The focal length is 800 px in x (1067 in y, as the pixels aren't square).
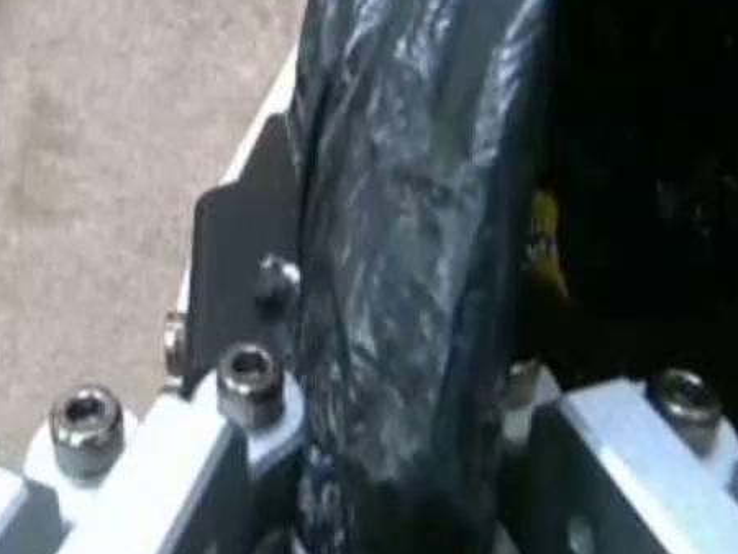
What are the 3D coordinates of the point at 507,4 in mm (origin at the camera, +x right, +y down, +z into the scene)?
(14, -22, 87)

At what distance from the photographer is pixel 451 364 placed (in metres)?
0.088

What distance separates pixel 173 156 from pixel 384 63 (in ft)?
1.525

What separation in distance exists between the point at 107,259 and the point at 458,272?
1.483ft

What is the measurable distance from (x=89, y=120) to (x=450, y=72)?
513 mm

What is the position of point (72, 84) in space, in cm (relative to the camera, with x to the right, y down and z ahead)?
(-22.1, -10.8, 56.8)

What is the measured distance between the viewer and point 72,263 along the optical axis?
50.1 centimetres

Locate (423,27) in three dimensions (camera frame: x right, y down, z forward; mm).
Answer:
(6, -21, 91)

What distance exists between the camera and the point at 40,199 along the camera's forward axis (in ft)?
1.721

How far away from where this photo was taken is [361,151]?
95mm

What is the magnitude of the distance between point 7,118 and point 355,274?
543 mm

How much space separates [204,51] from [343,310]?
511 millimetres

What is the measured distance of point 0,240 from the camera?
1.679ft

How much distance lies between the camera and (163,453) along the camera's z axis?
0.283ft

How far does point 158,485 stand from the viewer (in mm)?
82

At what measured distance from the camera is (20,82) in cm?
57.1

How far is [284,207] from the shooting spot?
128 millimetres
